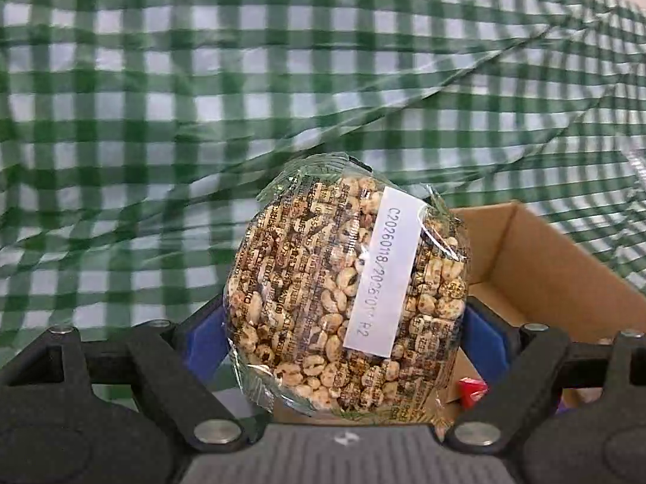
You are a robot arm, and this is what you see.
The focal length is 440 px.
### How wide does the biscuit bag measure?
The biscuit bag has a width of 7.6 cm.

